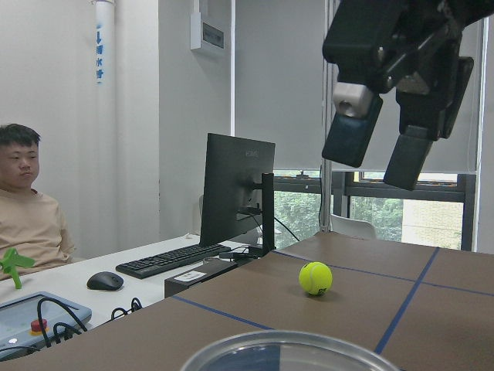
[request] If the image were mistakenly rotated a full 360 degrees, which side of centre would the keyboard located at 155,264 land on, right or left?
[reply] left
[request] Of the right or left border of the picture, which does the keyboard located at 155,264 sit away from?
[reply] right
